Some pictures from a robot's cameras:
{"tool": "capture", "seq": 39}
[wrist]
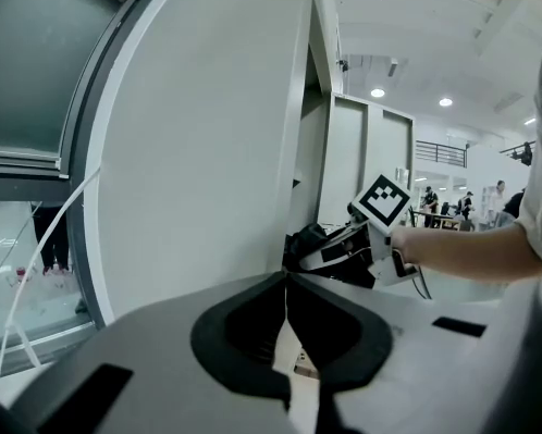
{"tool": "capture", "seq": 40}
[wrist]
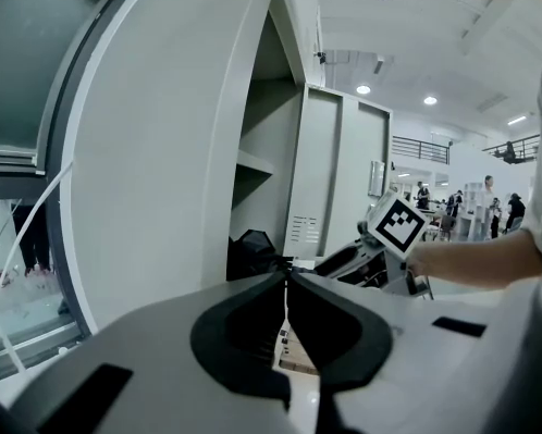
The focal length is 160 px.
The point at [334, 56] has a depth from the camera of 288.0 centimetres.
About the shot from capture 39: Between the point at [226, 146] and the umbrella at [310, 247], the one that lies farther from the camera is the umbrella at [310, 247].
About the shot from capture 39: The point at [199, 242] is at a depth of 11.4 centimetres.
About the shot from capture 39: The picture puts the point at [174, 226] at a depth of 11.6 centimetres.
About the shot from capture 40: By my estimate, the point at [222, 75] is 7.8 centimetres from the camera.
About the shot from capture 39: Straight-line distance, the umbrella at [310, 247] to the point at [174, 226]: 20.1 centimetres.
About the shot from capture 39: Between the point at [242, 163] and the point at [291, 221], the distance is 31.7 centimetres.
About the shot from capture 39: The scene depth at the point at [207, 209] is 10.9 centimetres.
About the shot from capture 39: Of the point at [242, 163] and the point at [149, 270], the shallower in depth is the point at [242, 163].
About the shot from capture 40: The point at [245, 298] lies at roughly 7.6 centimetres from the camera.
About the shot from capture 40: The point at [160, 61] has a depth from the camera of 7.8 centimetres.
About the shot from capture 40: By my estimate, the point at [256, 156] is 38.2 centimetres from the camera.
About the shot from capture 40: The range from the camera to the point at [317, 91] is 30.4 centimetres.
